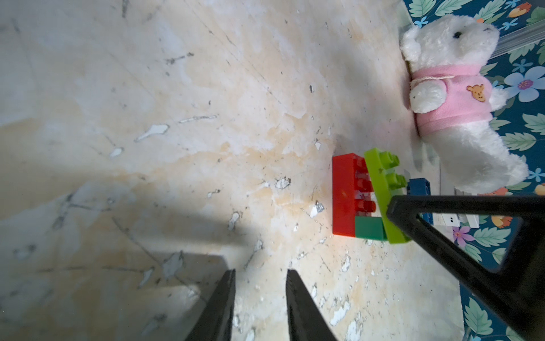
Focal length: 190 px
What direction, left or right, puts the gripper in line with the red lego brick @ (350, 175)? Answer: Right
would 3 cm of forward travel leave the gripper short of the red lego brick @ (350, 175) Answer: Yes
